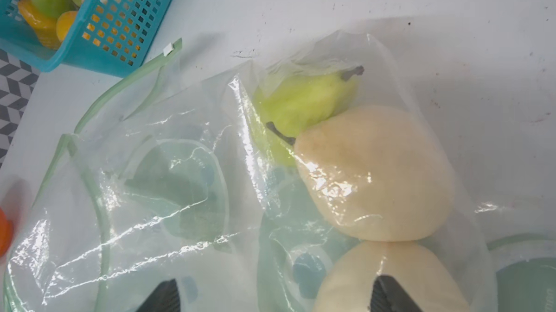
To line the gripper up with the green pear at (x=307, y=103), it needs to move 3 centimetres right.
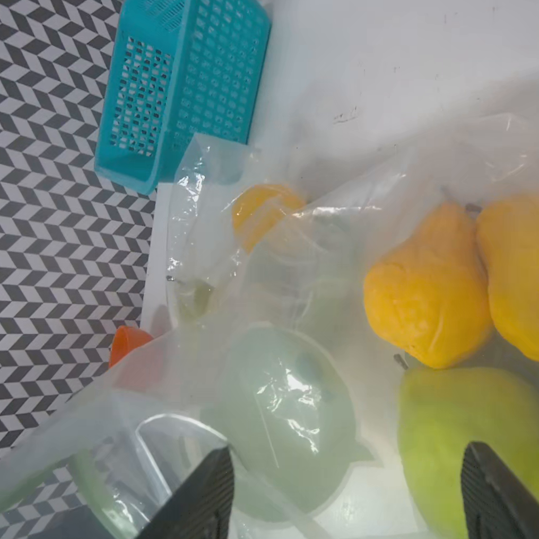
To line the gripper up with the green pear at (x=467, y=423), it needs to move 6 centimetres right.
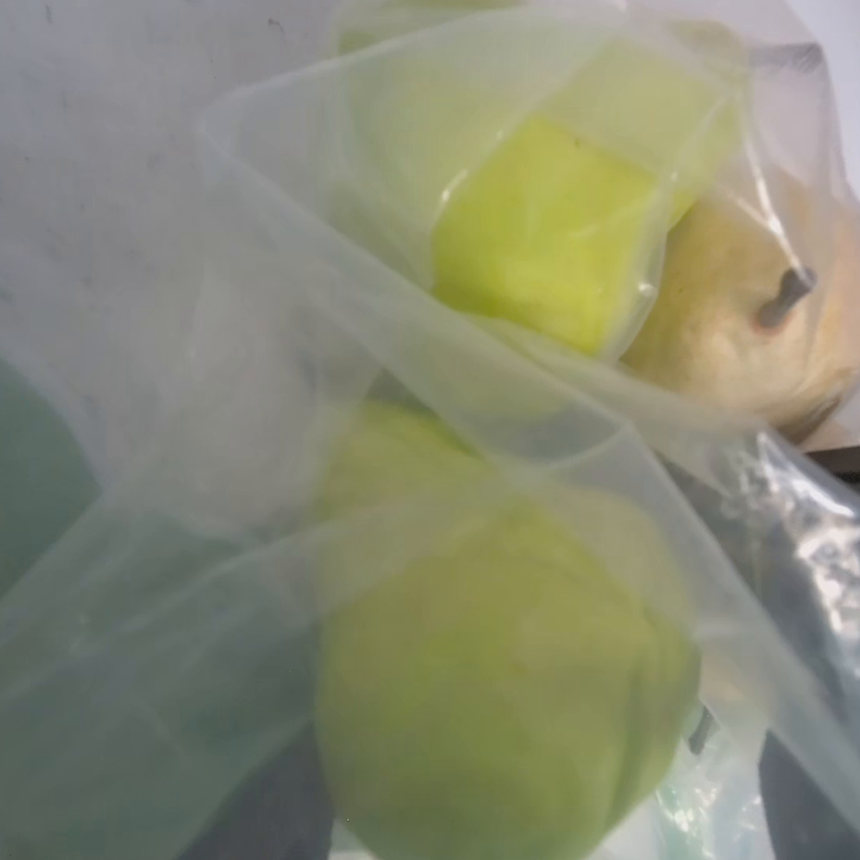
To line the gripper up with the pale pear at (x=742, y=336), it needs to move 5 centimetres right.
